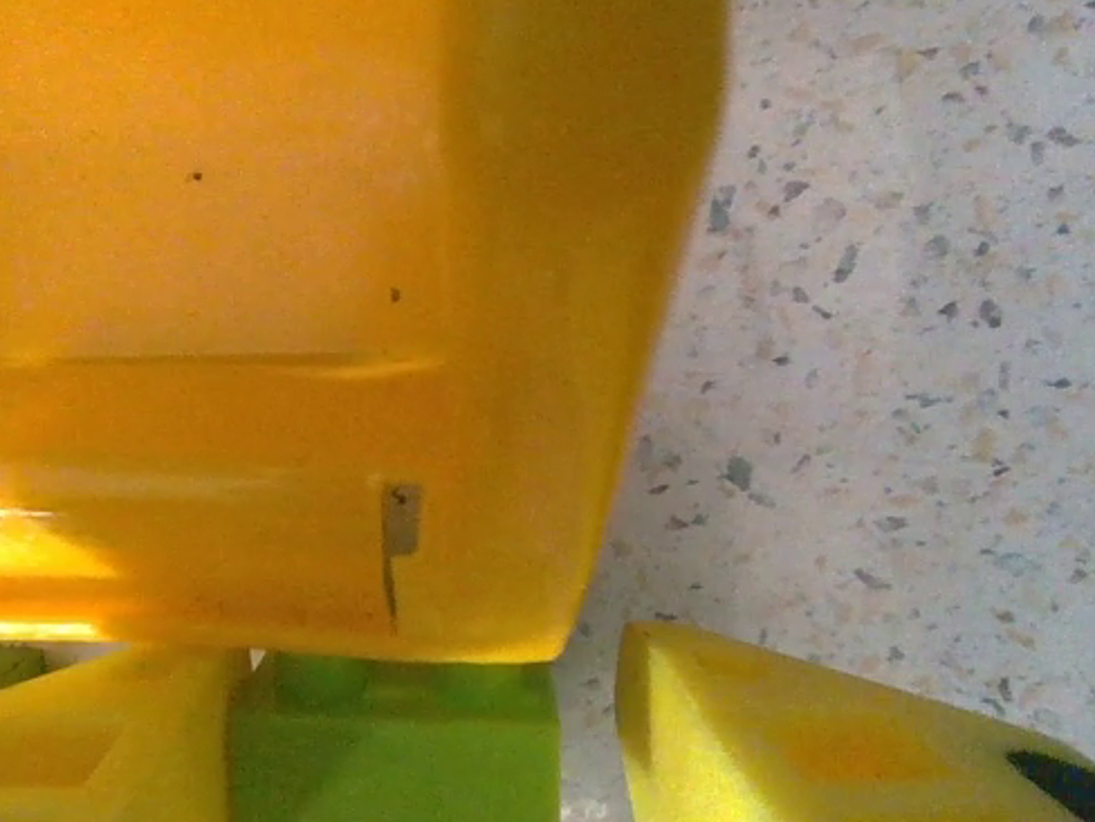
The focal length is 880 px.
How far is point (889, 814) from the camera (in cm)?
5.7
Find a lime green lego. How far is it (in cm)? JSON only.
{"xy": [364, 764], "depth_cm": 8.1}
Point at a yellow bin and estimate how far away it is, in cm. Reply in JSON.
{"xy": [200, 174], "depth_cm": 10.7}
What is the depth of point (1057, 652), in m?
0.106
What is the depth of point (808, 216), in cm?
10.5
